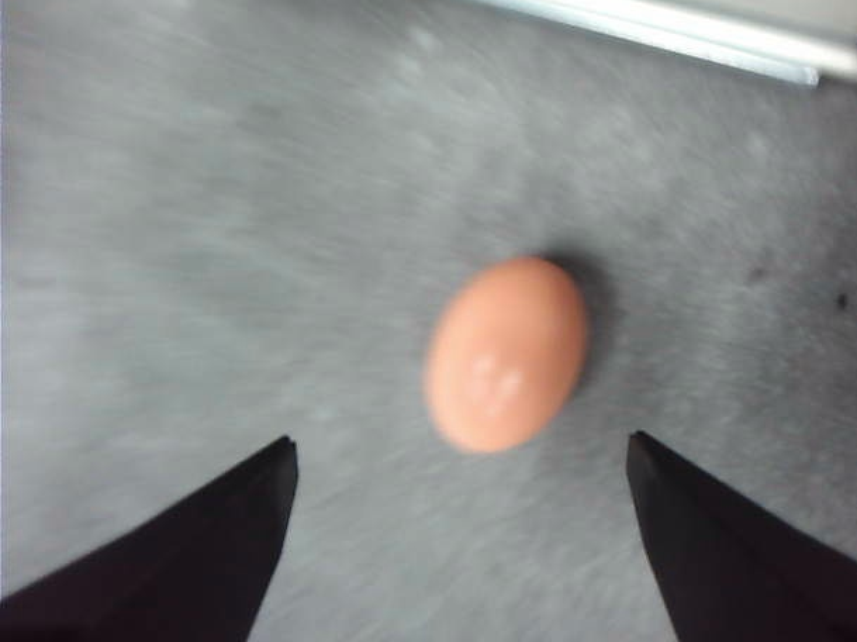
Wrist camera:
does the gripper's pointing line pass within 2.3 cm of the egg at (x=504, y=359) yes
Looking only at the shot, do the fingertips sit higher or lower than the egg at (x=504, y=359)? In the shot, the fingertips appear lower than the egg at (x=504, y=359).
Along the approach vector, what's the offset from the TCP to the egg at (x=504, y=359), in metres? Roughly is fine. Roughly 0.05 m ahead of the tips.
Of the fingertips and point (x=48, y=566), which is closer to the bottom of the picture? Point (x=48, y=566) is nearer the bottom of the picture than the fingertips.
